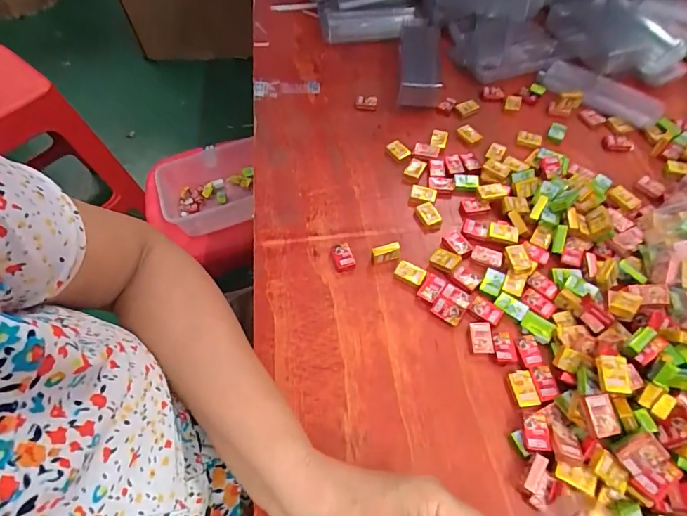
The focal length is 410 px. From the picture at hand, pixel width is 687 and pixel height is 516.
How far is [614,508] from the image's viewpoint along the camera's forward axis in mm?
270

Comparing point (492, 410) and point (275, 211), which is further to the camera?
point (275, 211)

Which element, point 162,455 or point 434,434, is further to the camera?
point 434,434

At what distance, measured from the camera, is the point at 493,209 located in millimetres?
403

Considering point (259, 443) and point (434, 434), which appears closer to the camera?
point (259, 443)

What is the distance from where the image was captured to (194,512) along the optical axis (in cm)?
26.3

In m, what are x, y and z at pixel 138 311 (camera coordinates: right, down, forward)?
(-0.139, 0.036, 0.280)

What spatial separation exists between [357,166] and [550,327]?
24.4cm

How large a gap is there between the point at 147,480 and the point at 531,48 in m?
0.587

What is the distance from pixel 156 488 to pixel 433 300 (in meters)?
0.237

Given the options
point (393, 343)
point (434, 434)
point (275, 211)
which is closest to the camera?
point (434, 434)

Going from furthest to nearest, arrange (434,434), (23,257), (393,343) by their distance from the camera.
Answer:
(393,343) → (434,434) → (23,257)

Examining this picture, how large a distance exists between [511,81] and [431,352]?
1.172 feet

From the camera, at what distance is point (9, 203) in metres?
0.205

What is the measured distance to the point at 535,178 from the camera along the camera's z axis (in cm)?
41.4

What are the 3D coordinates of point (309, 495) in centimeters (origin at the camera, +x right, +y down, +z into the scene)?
(-1.8, 12.5, 21.8)

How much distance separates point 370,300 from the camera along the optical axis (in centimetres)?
36.1

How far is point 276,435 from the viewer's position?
23.7cm

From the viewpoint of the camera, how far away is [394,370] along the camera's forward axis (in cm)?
33.0

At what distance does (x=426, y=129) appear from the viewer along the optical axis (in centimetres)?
50.4

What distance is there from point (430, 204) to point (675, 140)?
27.8 cm

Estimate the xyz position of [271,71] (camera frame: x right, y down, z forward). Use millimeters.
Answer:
(-107, -277, 614)

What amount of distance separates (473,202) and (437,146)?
3.53 inches
